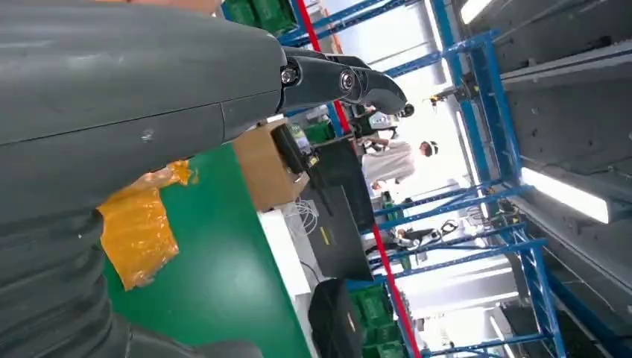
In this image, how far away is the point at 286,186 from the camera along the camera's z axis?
0.808 metres

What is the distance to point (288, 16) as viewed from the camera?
190.5cm

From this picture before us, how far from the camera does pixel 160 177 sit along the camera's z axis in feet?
1.713

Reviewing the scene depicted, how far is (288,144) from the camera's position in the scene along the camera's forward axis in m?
0.775
